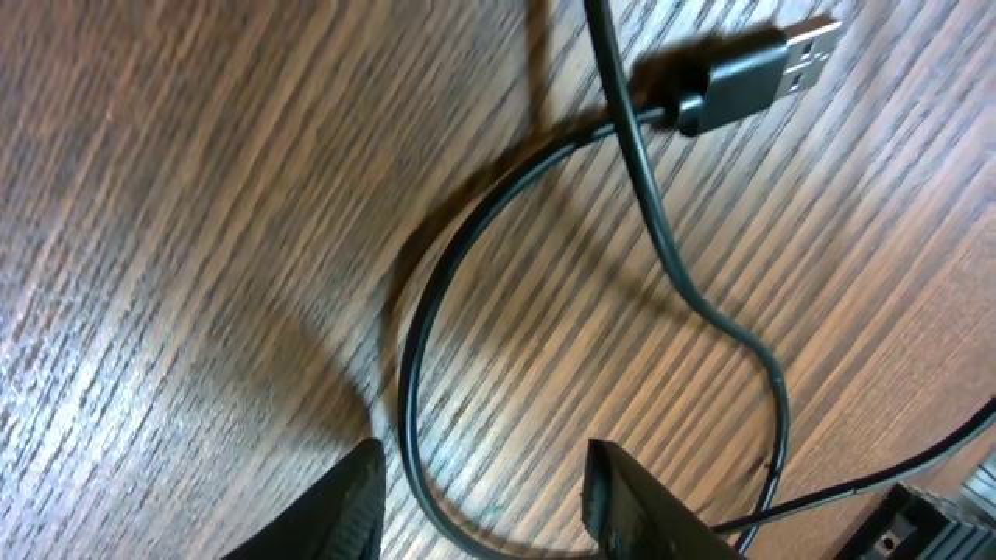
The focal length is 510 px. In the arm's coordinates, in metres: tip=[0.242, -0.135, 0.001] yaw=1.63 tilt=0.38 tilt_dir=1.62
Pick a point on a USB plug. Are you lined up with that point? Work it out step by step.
USB plug: pixel (766, 64)
Spot straight below the gripper: (469, 420)
Gap right in the image ≈ 0.052 m
Gap up in the image ≈ 0.069 m
Image right, in the arm's axes = (cos(yaw), sin(yaw)) = (cos(1.63), sin(1.63)) = (-0.059, 0.998)
Image up, in the arm's axes = (-sin(yaw), cos(yaw)) = (-0.998, -0.059)
Move = gap right × image right + gap up × image up = 0.052 × (-0.059, 0.998) + 0.069 × (-0.998, -0.059) = (-0.072, 0.048) m
Target = tip + move = (0.242, -0.135) + (-0.072, 0.048) = (0.170, -0.087) m
Length of the move = √((-0.072)² + 0.048²) = 0.087 m
Lined up (within 0.02 m)? 0.087 ≥ 0.02, so no
